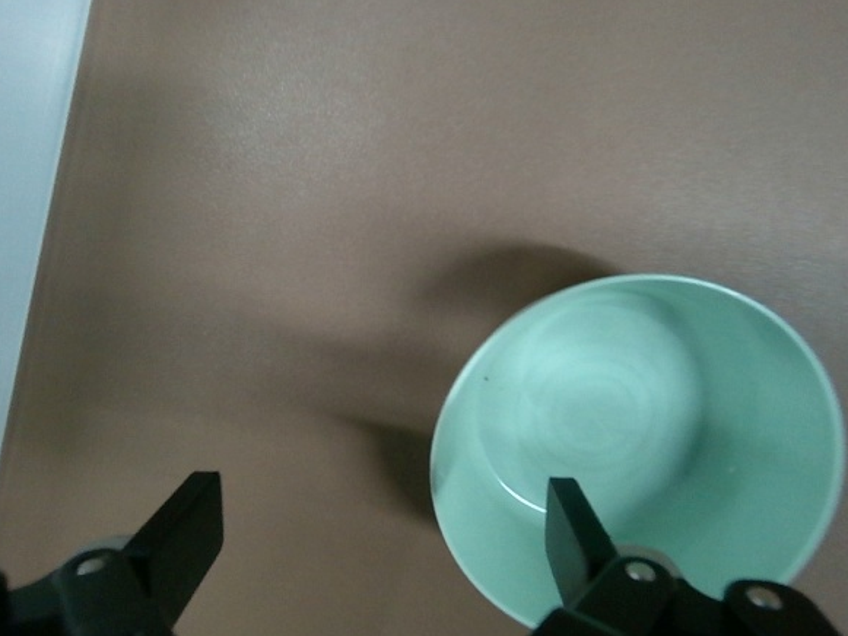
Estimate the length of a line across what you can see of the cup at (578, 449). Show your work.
Real size ≈ 12.6 cm
Endpoints: (431, 472), (838, 411)
Size in pixels = √((838 - 431)² + (472 - 411)²) = 412 px
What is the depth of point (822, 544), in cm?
21.4
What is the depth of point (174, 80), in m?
0.191
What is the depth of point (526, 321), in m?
0.197
